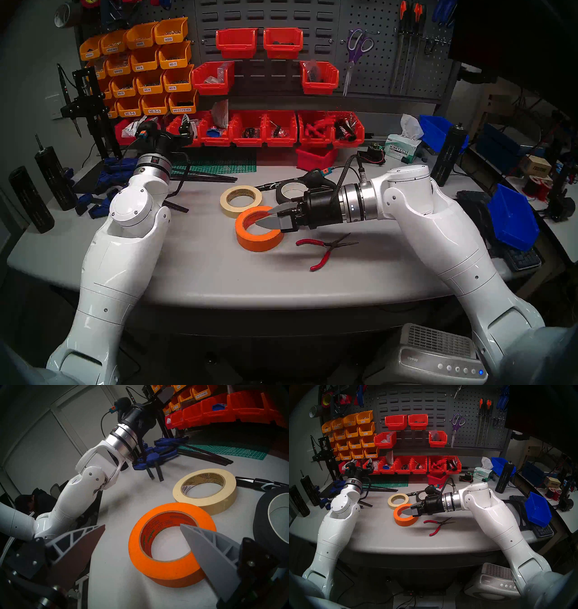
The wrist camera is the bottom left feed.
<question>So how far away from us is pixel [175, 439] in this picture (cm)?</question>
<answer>52.1 centimetres</answer>
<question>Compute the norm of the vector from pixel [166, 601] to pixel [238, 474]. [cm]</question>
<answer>25.7 centimetres</answer>
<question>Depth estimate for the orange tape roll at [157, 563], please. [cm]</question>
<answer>11.4 centimetres</answer>
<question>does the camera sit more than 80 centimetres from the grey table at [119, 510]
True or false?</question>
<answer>false</answer>
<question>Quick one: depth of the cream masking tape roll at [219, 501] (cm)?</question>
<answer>15.2 centimetres</answer>
